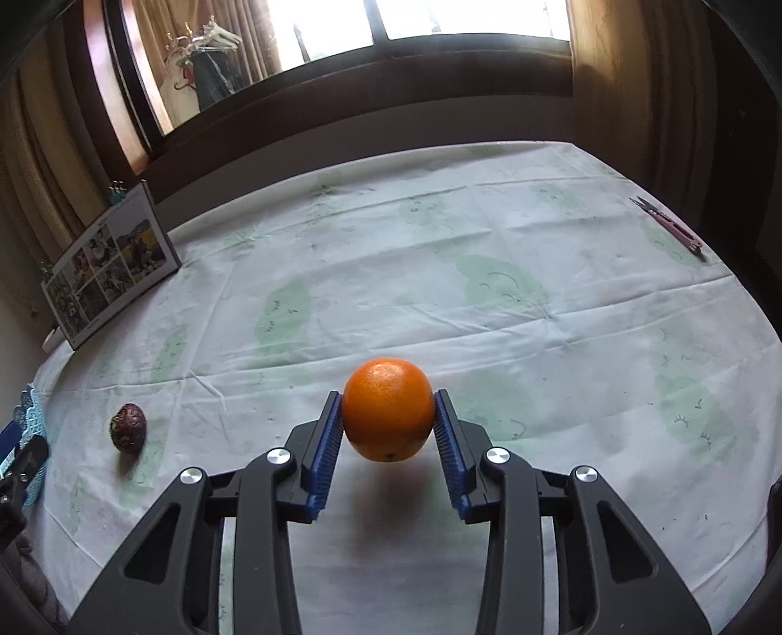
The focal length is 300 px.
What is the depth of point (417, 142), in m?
0.570
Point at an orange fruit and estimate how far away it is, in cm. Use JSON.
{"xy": [386, 397], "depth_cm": 10.2}
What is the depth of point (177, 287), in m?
0.297
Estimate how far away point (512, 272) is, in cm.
18.7
